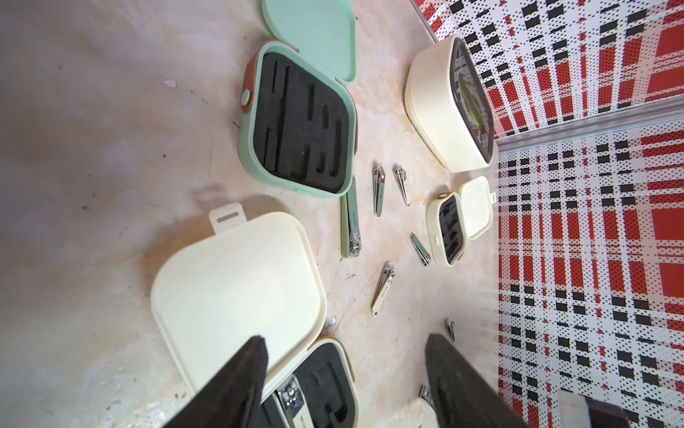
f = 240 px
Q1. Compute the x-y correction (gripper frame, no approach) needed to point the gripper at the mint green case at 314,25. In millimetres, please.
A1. 28 millimetres to the left and 133 millimetres up

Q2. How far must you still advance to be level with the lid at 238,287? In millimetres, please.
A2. 71 millimetres

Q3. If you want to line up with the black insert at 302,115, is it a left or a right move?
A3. left

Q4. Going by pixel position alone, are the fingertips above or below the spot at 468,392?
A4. above

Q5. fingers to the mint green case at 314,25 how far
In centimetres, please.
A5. 25.8 centimetres

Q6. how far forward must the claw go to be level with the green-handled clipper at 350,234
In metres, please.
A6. 0.149 metres

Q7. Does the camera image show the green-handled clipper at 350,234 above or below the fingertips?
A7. above

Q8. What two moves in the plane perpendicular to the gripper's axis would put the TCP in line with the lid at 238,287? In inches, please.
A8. 3.0 inches to the left and 1.5 inches down

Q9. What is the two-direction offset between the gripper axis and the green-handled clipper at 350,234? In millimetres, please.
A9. 7 millimetres to the right and 43 millimetres down

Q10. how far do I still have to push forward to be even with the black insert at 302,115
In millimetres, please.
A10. 166 millimetres

